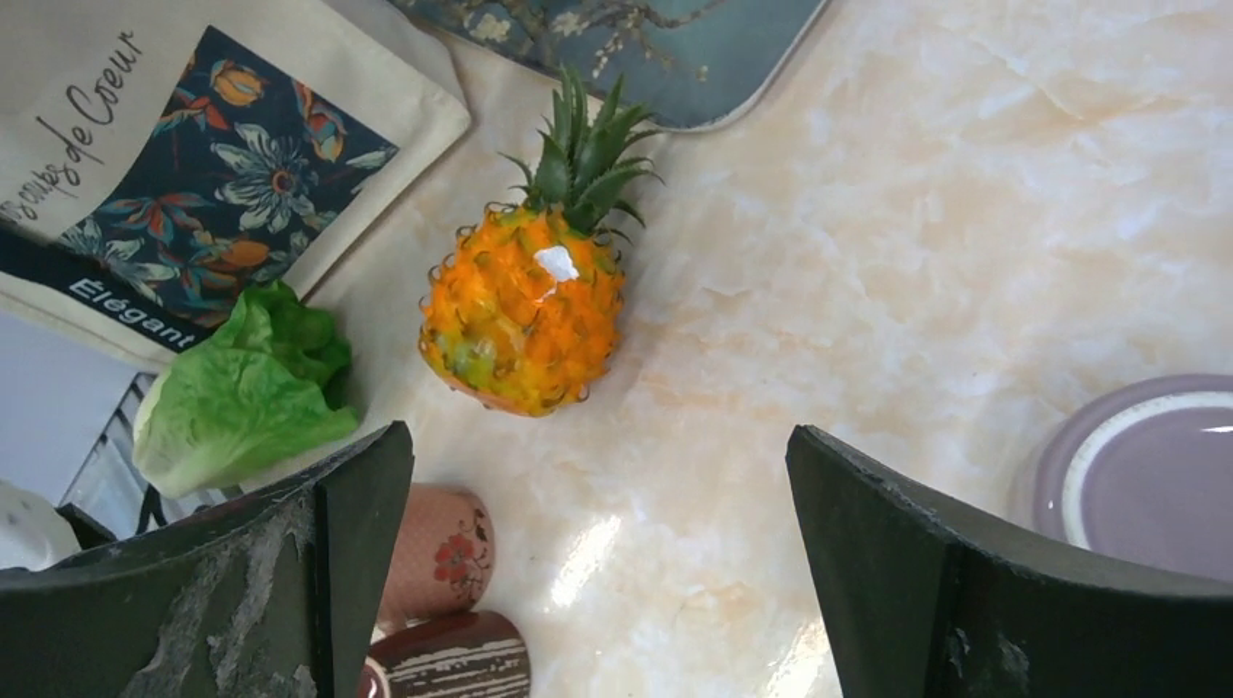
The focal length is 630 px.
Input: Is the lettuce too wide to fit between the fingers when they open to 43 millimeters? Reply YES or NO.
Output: YES
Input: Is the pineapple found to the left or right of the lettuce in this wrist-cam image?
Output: right
